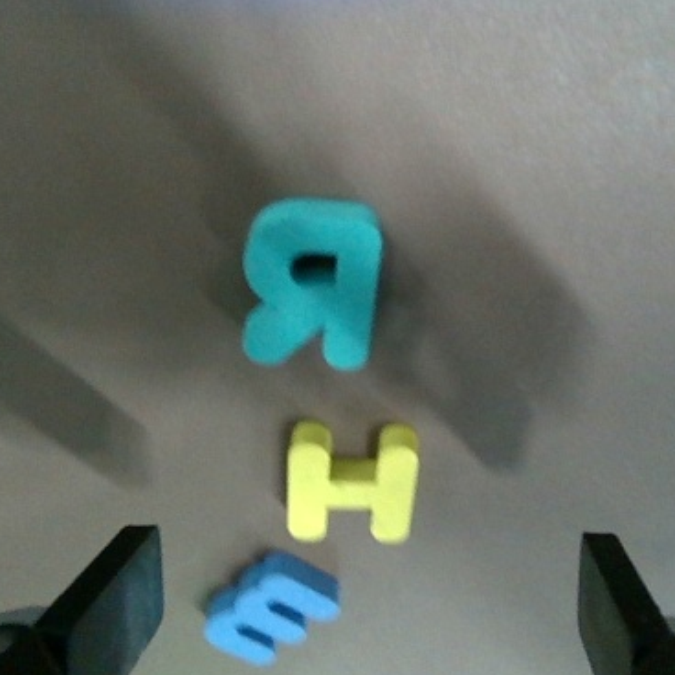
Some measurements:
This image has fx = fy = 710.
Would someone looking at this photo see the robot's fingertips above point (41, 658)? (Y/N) Y
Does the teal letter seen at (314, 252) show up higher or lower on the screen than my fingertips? higher
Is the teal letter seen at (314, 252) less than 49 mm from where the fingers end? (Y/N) N
